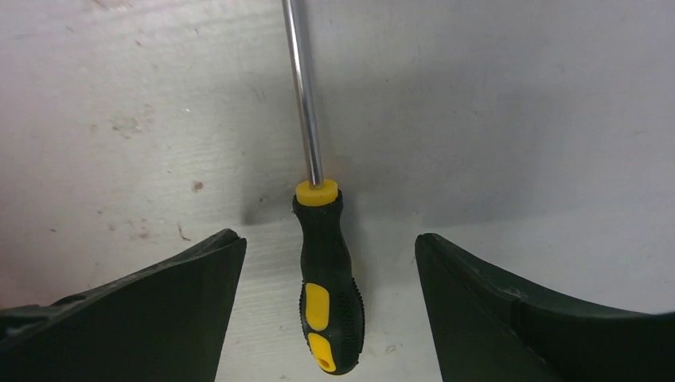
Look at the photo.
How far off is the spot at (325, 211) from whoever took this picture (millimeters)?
134 mm

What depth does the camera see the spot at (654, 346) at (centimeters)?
4.2 cm

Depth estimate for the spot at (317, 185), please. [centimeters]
13.6 cm

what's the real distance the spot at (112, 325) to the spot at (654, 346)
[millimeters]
82 mm

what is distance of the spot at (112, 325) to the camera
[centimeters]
6.2 cm

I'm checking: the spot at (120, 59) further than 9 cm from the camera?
yes

